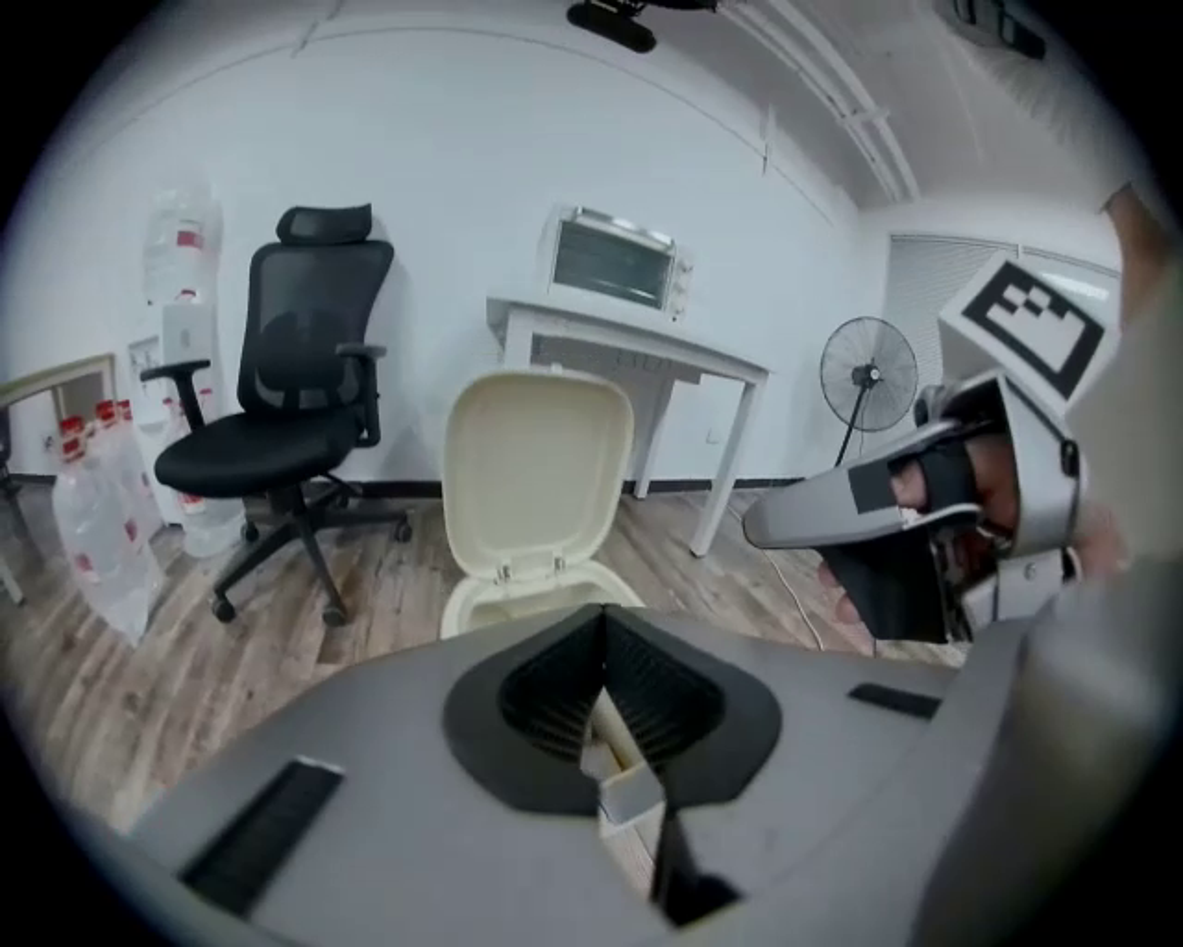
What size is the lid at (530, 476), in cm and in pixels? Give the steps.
Physical size ≈ 18.2 cm
Edge pixels: (444, 476), (623, 476)
Size in the image = 623 - 444 = 179 px
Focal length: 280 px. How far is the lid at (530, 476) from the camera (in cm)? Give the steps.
Depth = focal length × physical size / size in the image = 280 × 18.2 / 179 = 28.5 cm
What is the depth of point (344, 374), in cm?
65.0
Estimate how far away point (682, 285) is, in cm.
67.4
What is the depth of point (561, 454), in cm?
27.5
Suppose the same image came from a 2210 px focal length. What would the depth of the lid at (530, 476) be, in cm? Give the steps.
Depth = focal length × physical size / size in the image = 2210 × 18.2 / 179 = 224.7 cm
